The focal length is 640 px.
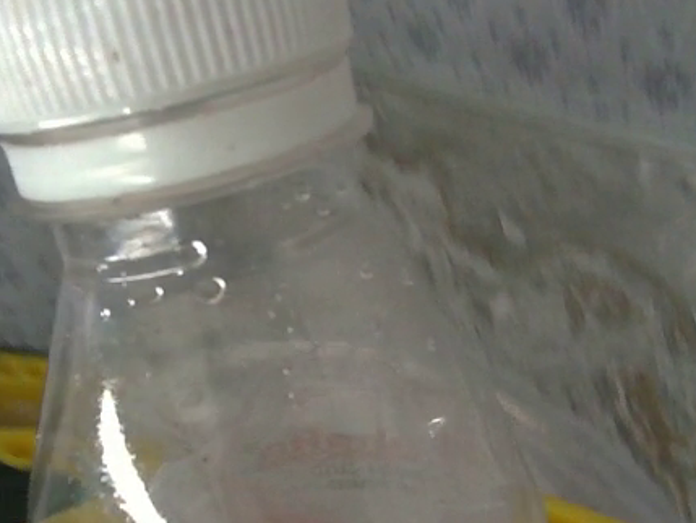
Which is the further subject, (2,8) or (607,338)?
(607,338)

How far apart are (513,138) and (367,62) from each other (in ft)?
0.704

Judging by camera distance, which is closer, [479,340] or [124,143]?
[124,143]

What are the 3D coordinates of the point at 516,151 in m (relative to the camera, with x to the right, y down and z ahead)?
(0.148, -0.096, 0.570)

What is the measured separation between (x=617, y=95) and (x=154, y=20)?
546 mm

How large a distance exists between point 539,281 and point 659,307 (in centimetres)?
8.4

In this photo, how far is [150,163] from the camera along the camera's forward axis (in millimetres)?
73

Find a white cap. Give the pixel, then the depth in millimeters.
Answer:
(156,31), 68 millimeters

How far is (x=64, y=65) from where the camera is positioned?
6.8 cm

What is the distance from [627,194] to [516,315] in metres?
0.131

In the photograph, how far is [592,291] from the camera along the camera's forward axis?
477 millimetres

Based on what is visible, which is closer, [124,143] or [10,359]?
[124,143]

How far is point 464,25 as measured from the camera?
1.923ft

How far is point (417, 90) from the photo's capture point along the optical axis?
0.656m

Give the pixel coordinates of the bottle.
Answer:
(276,445)

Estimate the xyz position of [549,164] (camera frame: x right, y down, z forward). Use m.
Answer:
(0.170, -0.081, 0.549)

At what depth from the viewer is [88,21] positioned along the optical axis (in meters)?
0.067

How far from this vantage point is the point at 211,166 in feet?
0.248

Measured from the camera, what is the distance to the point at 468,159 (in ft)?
1.918
